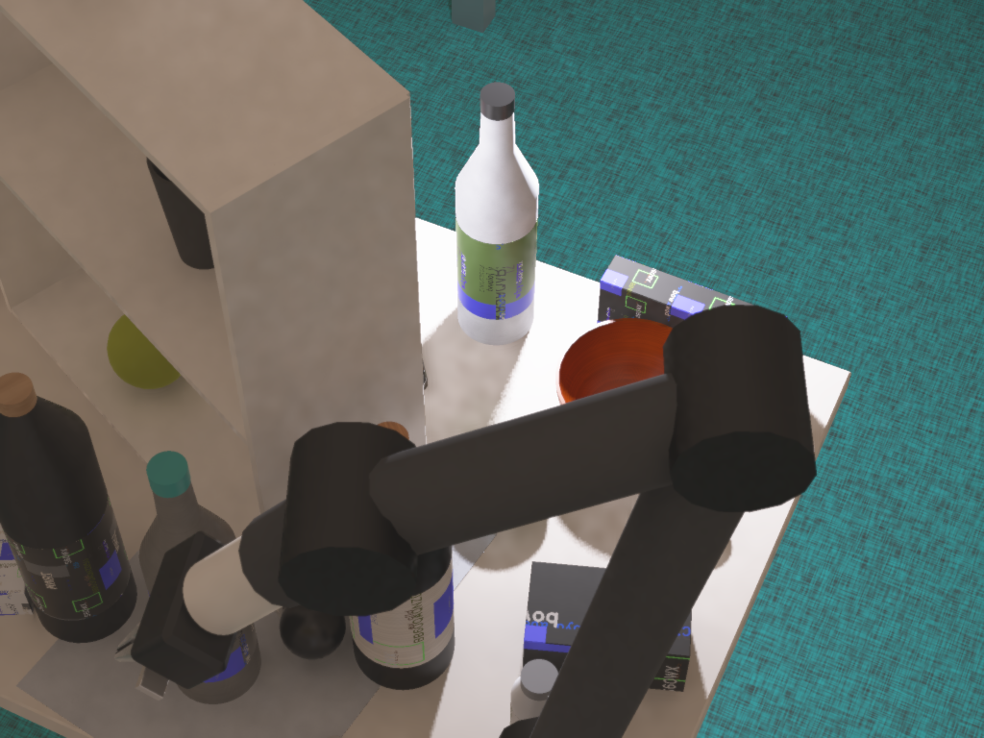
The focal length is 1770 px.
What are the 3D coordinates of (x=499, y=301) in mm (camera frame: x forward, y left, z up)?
(1684, -7, 64)

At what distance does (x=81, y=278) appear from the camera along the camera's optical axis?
5.831ft

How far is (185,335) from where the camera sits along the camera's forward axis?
140.0 centimetres

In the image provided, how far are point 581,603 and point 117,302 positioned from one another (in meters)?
0.457

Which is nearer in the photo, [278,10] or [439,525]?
[439,525]

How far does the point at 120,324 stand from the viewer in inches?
65.19

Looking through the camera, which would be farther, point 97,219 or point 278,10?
point 97,219

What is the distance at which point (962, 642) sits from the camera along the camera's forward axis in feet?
8.193

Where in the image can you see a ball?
(310, 632)

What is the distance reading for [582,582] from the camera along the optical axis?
1.503 m

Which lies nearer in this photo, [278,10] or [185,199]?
[278,10]

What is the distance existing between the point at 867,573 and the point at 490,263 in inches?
44.94

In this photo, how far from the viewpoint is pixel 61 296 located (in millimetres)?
1763

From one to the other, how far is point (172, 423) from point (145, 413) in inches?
1.14

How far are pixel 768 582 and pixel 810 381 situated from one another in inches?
35.31

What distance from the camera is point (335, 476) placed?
3.150 ft

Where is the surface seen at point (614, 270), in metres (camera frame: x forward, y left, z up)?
(1.678, -0.116, 0.093)

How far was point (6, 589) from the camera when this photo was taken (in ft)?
5.013
